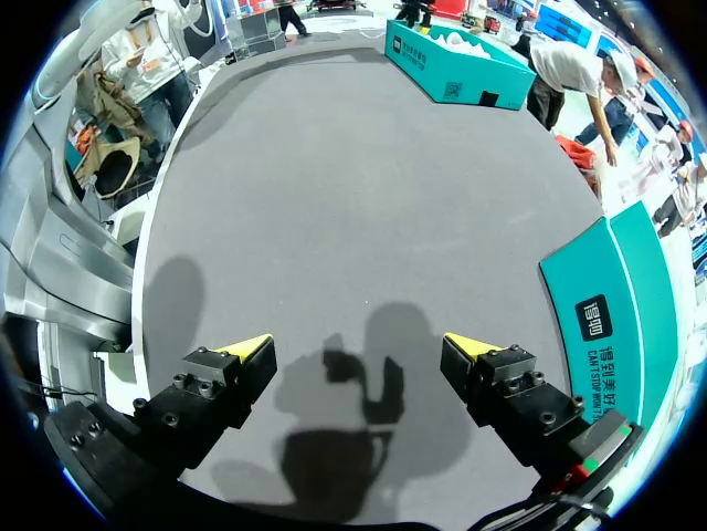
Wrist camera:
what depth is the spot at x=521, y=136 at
0.401 meters.
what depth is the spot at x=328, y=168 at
0.338 meters.
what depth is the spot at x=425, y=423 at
0.202 meters.
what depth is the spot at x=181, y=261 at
0.279 meters.
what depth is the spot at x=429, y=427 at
0.199 meters.
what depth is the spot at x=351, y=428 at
0.201 meters.
